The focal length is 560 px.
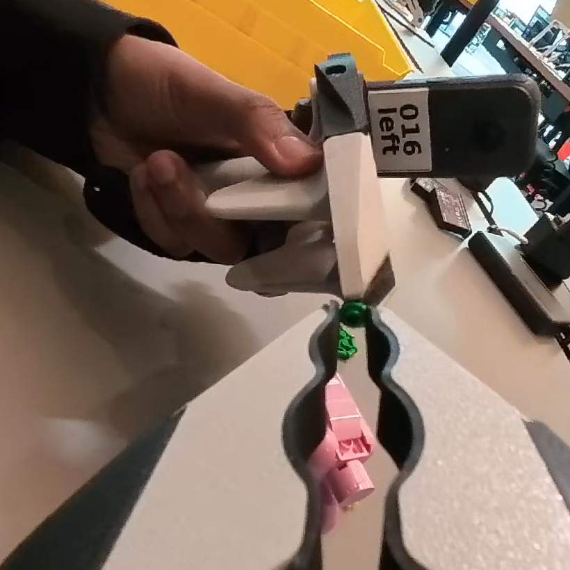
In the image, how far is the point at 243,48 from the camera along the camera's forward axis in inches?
20.21

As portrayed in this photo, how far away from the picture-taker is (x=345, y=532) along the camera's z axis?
24.1cm

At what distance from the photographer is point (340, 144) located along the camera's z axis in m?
0.186

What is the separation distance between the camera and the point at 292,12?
49.1 cm

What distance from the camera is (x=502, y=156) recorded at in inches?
10.51

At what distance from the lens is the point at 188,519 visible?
0.075m

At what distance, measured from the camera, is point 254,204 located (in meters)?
0.190

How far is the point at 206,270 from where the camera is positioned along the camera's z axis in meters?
0.333
